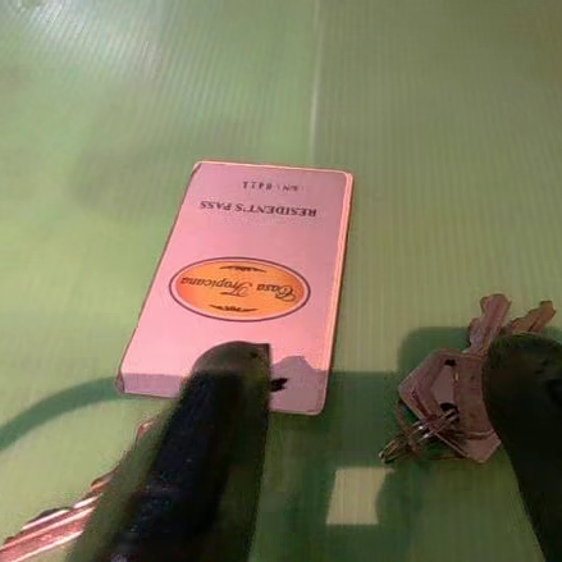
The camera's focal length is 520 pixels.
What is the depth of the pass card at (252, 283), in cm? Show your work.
Physical size ≈ 5.6 cm
Opposite edges: (156, 272), (339, 294)
Size in the image = √((339 − 156)² + (294 − 272)²) = 184 px
Depth = focal length × physical size ÷ size in the image = 520 × 5.6 ÷ 184 = 15.8 cm
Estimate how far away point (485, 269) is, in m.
0.16
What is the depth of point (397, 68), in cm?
20.6
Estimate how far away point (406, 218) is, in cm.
16.9
